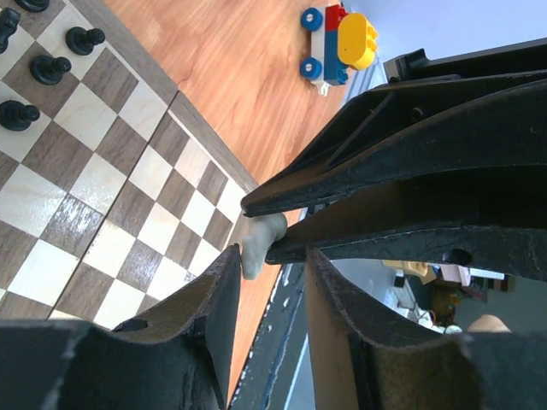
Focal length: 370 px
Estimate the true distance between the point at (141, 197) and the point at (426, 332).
Approx. 23.4 centimetres.

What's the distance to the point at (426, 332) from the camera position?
Approx. 6.6 centimetres.

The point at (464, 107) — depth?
Approx. 10.6 centimetres.

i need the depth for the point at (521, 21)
Approx. 60.4 centimetres.

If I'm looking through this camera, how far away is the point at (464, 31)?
Approx. 65.1 centimetres.

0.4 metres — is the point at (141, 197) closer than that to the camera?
Yes.

